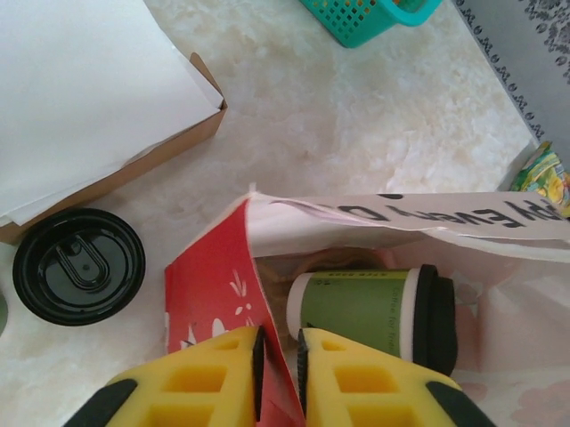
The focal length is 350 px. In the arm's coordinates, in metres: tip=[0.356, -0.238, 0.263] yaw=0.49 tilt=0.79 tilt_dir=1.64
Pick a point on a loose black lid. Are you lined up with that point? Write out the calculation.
Loose black lid: pixel (79, 266)
Going straight down, the gripper lands at: (177, 317)
Error right in the picture: about -0.080 m
Error up in the picture: about 0.039 m
Picture right, in the arm's axes = (cos(yaw), sin(yaw)) = (cos(0.49), sin(0.49)) = (0.882, 0.471)
Picture up, in the arm's axes = (-sin(yaw), cos(yaw)) = (-0.471, 0.882)
Move = error right * picture right + error up * picture up = -0.080 * (0.882, 0.471) + 0.039 * (-0.471, 0.882) = (-0.089, -0.003) m
Target = tip + move = (0.356, -0.238) + (-0.089, -0.003) = (0.267, -0.241) m
Distance to move = sqrt((-0.089)^2 + (-0.003)^2) = 0.089 m
Lined up (within 0.02 m)? 0.089 >= 0.02, so no
